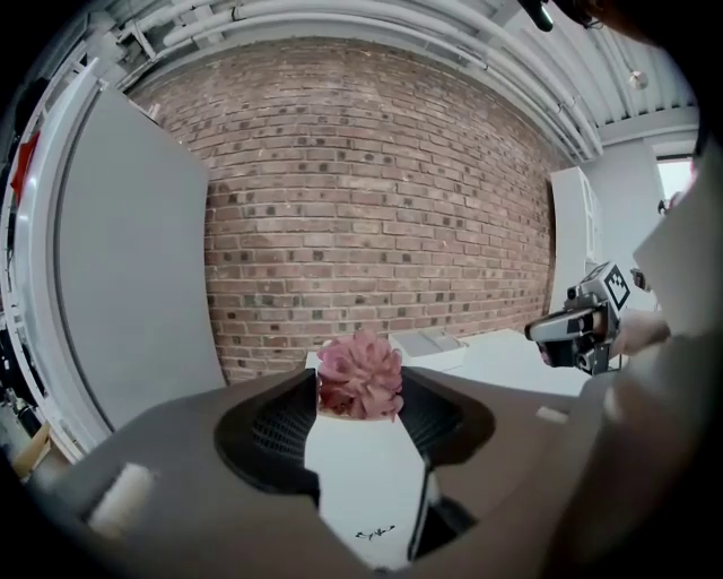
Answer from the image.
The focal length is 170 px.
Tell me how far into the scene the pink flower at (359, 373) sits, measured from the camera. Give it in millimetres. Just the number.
90
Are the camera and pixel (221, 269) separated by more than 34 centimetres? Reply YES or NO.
YES
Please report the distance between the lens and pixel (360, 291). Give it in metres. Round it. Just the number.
0.69
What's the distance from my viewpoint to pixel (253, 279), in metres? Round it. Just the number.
0.60
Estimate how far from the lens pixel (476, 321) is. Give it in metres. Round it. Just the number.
0.83
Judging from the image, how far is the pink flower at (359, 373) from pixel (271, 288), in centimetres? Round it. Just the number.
63
